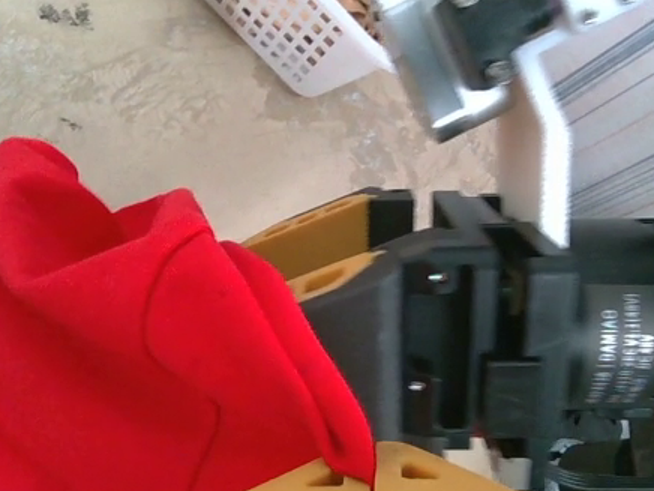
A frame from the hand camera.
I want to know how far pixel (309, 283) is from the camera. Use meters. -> roughly 0.135 meters
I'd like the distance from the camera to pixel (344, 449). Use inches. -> roughly 3.3 inches
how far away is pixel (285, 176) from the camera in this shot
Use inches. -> roughly 16.1 inches
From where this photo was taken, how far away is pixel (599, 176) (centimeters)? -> roughly 62.0 centimeters
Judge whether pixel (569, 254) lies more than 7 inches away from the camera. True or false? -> false
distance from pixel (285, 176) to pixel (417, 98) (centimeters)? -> roughly 27.1 centimeters
